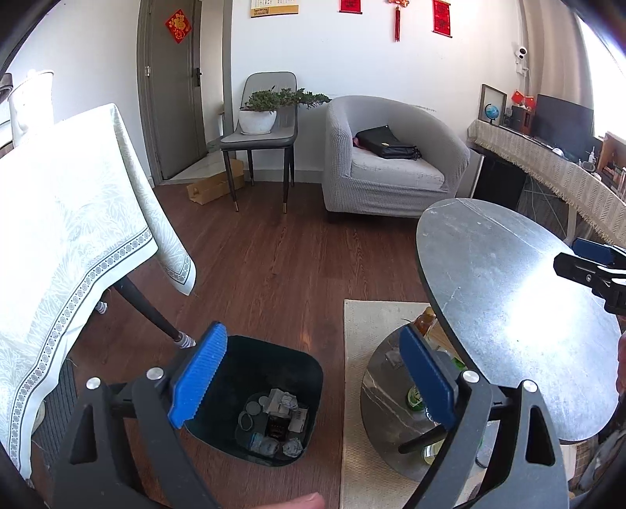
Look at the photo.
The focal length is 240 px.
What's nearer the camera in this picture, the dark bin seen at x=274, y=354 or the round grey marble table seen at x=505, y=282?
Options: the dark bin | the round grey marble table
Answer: the round grey marble table
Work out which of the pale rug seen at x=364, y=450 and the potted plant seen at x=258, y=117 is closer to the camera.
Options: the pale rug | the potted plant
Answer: the pale rug
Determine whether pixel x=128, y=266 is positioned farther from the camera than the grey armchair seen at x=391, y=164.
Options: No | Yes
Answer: No
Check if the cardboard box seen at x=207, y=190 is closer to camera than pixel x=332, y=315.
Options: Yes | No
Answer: No
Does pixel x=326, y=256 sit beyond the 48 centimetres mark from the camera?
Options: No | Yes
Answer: Yes
